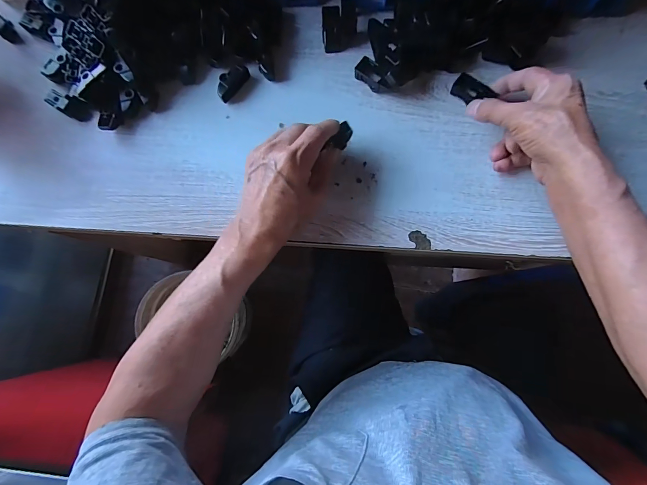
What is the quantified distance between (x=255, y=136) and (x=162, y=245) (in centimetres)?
90.2

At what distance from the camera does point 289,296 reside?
106.5cm

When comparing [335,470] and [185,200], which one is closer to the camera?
[335,470]

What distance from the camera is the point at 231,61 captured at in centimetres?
40.2

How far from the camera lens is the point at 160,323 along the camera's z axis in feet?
1.084

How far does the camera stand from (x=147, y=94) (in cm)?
40.1

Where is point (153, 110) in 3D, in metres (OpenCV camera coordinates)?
(-0.201, -0.157, 0.411)

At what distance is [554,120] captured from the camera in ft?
0.981

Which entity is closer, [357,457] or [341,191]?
[357,457]

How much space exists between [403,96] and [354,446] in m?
0.385

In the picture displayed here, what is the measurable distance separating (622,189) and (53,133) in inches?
23.18

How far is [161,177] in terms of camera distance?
0.404m

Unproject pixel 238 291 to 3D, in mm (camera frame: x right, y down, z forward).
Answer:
(-85, 49, 340)

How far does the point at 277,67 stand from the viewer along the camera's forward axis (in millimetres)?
415

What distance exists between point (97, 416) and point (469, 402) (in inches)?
13.95

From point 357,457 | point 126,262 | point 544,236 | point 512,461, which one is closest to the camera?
point 512,461

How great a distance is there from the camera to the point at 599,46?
40.4 cm

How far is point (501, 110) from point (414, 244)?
0.158 metres

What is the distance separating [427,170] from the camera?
39.0 centimetres

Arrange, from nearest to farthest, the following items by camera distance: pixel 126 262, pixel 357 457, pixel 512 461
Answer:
pixel 512 461 < pixel 357 457 < pixel 126 262

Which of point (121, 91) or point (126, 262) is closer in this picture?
point (121, 91)

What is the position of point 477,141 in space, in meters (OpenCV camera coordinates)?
(0.180, -0.118, 0.392)

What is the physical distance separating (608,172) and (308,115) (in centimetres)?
30.7
